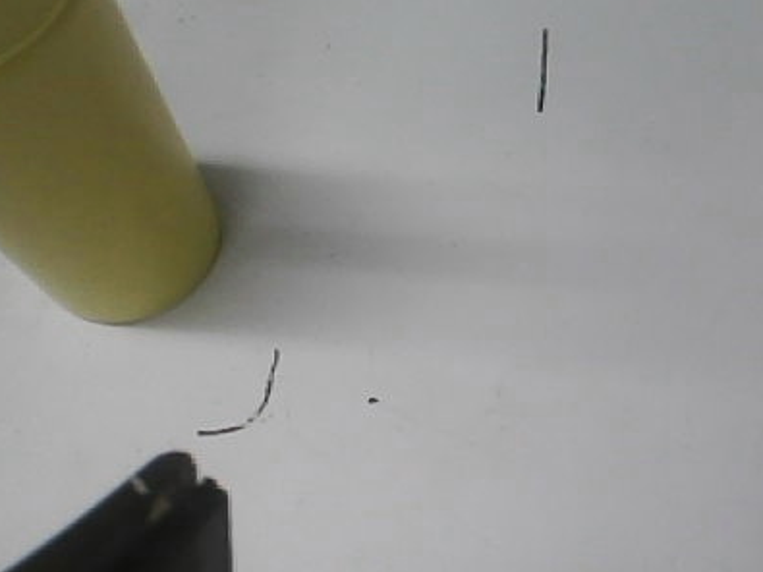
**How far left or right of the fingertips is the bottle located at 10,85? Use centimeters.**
Close to 10.2 cm to the left.

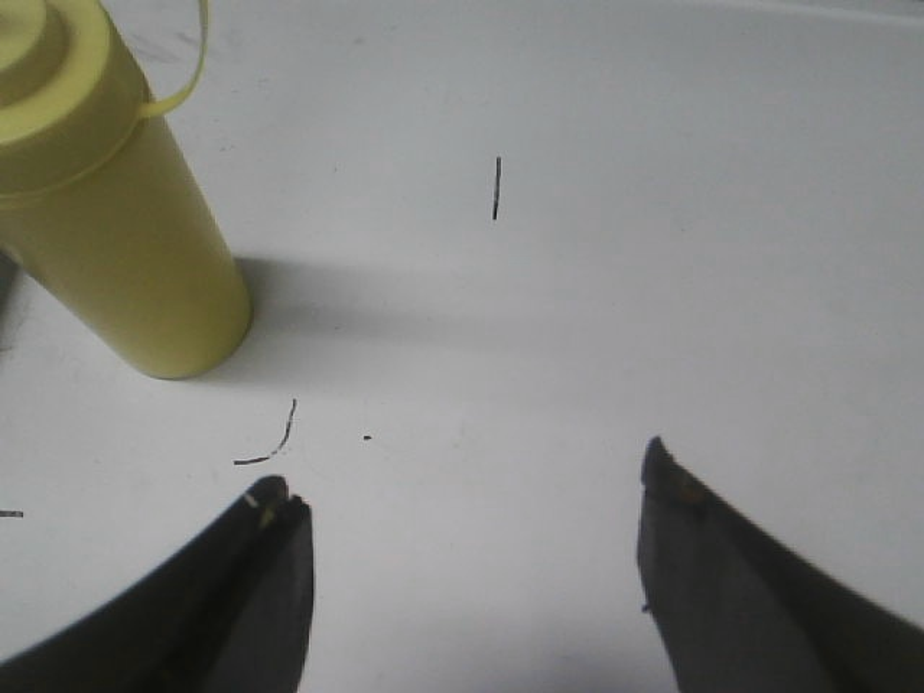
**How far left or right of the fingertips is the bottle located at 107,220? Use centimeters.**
Close to 10.5 cm to the left.

